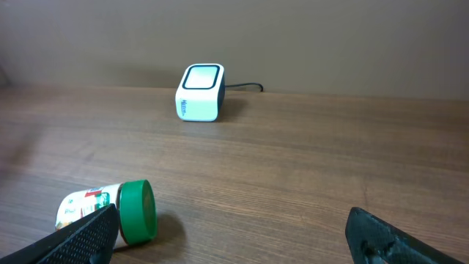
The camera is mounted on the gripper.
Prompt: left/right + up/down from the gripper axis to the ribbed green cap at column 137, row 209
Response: 9.5 centimeters left, 9.8 centimeters down

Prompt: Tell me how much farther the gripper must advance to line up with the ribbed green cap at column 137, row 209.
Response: 11.0 centimeters

